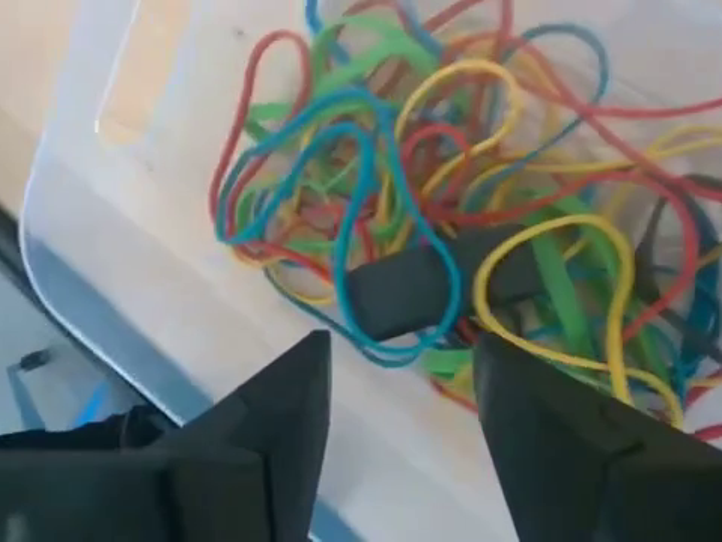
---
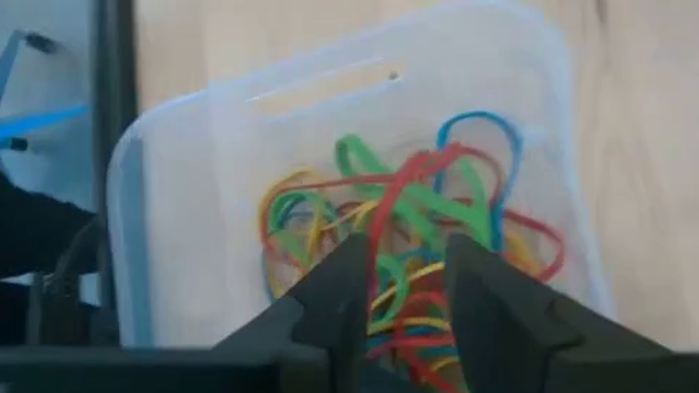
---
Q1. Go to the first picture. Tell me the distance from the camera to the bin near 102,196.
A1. 222 millimetres

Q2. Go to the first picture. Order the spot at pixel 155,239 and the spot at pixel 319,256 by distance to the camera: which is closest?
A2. the spot at pixel 319,256

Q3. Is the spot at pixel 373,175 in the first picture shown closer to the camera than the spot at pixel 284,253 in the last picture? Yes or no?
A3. yes

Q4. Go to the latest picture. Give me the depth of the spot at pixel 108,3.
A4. 265 millimetres

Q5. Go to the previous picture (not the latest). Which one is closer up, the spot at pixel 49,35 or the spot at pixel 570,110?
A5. the spot at pixel 570,110

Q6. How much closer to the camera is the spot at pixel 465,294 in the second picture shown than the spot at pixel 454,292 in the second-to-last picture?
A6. 34 millimetres

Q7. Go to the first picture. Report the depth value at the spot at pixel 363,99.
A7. 143 millimetres

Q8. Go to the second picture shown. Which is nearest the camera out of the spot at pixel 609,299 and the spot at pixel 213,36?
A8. the spot at pixel 609,299

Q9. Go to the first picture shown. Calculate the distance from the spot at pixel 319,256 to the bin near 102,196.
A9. 119 millimetres

